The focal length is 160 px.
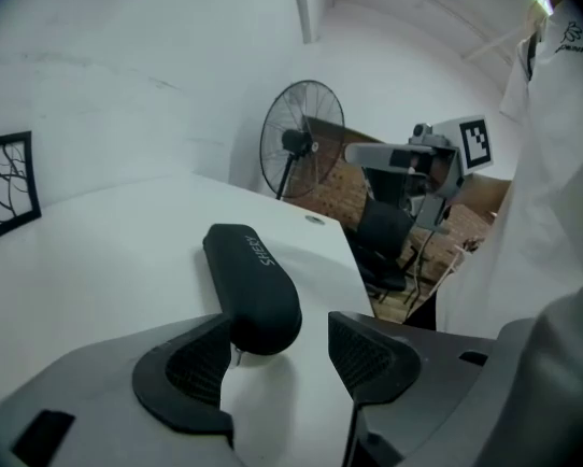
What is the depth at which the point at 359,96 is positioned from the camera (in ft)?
4.482

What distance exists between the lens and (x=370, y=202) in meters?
1.295

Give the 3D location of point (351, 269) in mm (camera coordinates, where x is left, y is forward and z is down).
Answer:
(-119, 312, 71)

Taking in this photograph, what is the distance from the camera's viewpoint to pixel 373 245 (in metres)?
1.386

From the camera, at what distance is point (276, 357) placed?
0.416 feet

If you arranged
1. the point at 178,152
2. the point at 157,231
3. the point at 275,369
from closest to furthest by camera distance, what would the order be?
the point at 275,369, the point at 157,231, the point at 178,152

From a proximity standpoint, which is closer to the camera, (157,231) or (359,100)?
(157,231)

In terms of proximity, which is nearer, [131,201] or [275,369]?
[275,369]

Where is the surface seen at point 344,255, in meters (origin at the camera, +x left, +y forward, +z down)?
(-0.120, 0.356, 0.049)

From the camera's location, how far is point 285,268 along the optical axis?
25.0cm

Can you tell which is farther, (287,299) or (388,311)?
(388,311)

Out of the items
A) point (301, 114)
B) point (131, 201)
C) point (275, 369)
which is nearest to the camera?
point (275, 369)

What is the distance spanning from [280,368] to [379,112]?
211.7 centimetres

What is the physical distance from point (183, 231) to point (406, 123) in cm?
216.9

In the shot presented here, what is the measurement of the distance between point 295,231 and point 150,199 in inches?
13.56

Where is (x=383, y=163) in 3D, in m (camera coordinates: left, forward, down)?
(-0.104, 0.163, -0.079)

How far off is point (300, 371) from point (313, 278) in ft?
0.471

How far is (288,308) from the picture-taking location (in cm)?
12.7

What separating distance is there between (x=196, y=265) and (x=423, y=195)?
11.60 inches

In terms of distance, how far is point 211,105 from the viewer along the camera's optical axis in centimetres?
50.1

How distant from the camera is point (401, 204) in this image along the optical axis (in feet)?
0.609

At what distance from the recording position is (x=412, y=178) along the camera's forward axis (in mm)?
166

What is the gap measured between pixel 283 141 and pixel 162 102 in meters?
0.867
